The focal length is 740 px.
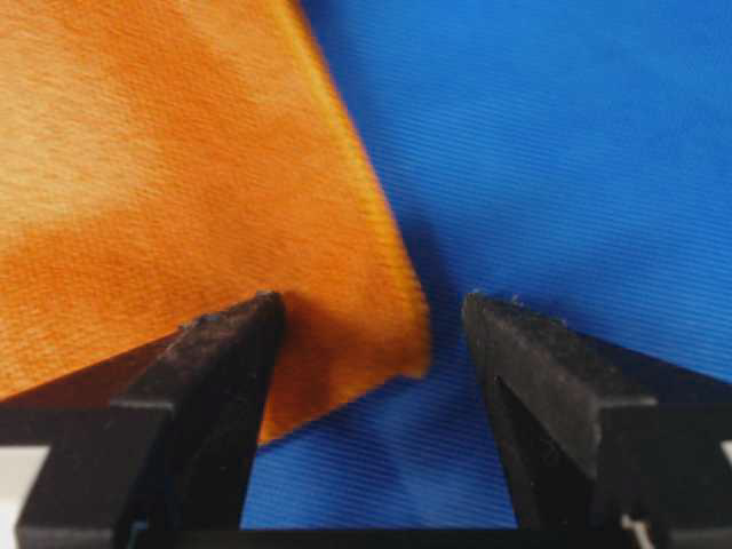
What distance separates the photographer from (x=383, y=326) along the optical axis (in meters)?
0.16

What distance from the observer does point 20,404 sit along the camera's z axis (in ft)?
0.29

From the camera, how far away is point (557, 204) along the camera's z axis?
17.8 cm

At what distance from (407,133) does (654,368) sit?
0.326 feet

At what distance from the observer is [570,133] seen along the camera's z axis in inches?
7.18

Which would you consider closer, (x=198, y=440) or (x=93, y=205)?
(x=198, y=440)

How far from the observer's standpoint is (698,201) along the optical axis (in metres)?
0.18

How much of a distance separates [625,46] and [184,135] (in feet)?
0.36

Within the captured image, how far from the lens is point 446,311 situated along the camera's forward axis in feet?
0.57

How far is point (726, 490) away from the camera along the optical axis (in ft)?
0.25

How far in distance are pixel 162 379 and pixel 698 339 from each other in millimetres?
126

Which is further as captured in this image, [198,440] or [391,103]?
[391,103]

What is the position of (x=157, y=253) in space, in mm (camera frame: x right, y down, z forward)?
(-45, -7, 162)

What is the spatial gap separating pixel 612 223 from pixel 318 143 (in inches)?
2.84

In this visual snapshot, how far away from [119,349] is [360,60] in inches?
3.64

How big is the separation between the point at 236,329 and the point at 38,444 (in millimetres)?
49

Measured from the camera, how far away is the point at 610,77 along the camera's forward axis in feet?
0.61

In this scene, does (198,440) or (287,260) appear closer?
(198,440)

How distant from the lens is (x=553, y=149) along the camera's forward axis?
0.18 meters

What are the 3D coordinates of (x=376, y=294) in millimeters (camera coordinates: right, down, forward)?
(3, 2, 163)

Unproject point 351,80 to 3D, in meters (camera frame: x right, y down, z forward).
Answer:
(-0.002, -0.052, 0.187)
